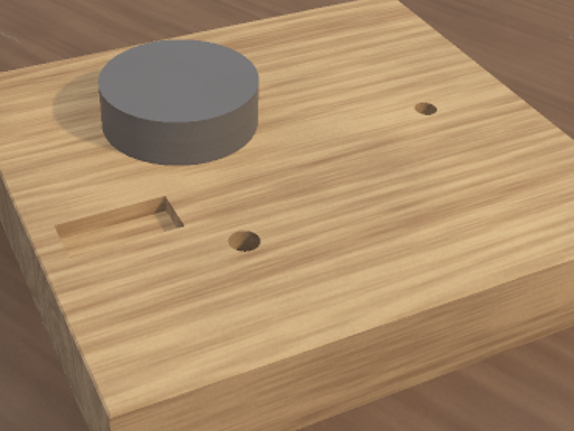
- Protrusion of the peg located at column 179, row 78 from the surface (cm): 1.4
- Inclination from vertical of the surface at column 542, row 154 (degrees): 90
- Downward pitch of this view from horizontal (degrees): 39
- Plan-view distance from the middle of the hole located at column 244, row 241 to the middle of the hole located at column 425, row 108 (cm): 7.8
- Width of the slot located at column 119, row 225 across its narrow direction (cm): 1.3
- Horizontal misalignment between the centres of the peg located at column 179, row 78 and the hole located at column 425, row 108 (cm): 7.0
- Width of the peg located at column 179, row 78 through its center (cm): 4.3
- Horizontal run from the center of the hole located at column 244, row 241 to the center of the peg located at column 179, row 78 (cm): 5.4
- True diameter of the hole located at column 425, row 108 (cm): 0.6
